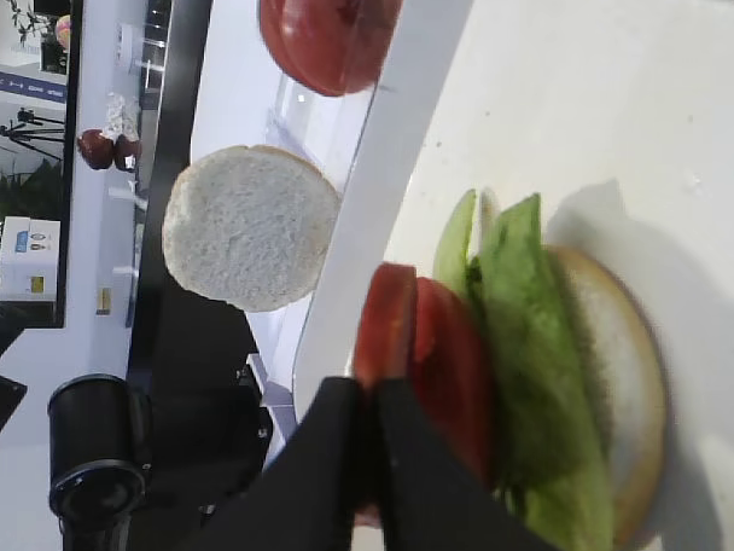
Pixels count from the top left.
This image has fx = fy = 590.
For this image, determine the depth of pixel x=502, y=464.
It's roughly 15.2 cm from the lens.
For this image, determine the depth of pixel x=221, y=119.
It's roughly 57.7 cm from the lens.
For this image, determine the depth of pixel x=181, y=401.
It's roughly 48.1 cm from the lens.
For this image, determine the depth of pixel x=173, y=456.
It's roughly 45.9 cm from the lens.
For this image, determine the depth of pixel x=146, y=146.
It's roughly 88.9 cm from the lens.
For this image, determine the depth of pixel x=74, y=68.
It's roughly 144.6 cm from the lens.
